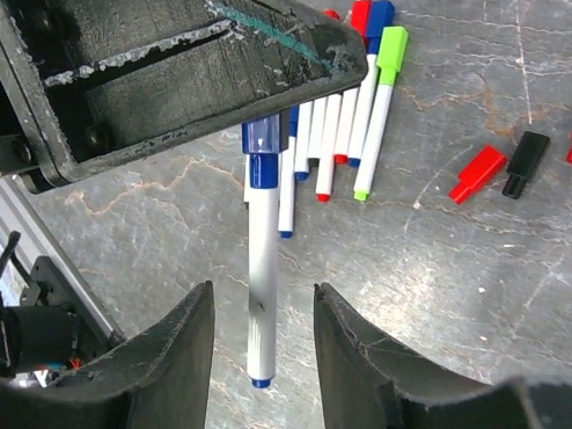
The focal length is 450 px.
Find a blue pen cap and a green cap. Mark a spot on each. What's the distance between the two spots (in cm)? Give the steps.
Blue pen cap: pixel (262, 133), depth ≈ 12.7 cm
Green cap: pixel (393, 44), depth ≈ 27.4 cm
Offset in the image plane ≈ 12.0 cm
Depth offset = 27.4 − 12.7 = 14.7 cm
Distance = √(offset in the image plane² + depth offset²) = √(12.0² + 14.7²) = 19.0 cm
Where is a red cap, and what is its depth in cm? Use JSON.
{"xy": [491, 160], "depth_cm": 23.5}
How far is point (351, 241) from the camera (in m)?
0.292
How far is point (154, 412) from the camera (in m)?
0.069
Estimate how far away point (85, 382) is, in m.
0.070
